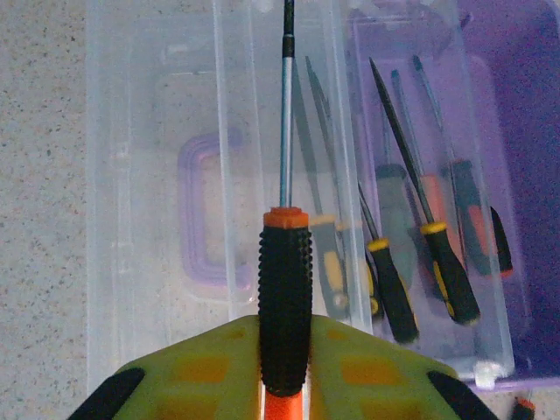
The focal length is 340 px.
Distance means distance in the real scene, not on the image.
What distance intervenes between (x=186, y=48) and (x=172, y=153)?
0.320ft

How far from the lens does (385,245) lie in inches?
7.72

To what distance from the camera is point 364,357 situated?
0.227 feet

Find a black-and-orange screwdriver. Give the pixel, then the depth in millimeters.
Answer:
(285, 297), 79 millimeters

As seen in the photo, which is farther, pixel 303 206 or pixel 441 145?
pixel 441 145

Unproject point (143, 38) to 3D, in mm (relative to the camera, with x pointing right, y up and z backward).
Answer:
(-122, 153, -303)

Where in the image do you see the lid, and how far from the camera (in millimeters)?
(149, 175), 286 millimeters

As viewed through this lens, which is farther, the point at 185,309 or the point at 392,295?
the point at 185,309

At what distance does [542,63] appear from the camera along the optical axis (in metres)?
0.251

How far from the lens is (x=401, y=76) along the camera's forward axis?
30.4 centimetres

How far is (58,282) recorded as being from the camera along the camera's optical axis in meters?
0.272

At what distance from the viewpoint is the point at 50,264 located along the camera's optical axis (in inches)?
10.78

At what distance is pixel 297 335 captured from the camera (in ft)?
0.263

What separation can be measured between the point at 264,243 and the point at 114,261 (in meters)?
0.238

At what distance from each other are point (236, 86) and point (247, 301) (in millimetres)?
184

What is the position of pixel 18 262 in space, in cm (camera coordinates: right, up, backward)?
(-21.2, -4.3, -27.3)

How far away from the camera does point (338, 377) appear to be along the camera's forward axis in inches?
2.40

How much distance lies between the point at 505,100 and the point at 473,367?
0.745 feet

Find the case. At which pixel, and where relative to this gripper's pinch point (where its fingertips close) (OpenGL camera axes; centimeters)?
(525, 157), offset (19.8, 7.6, -18.0)

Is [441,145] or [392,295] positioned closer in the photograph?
[392,295]
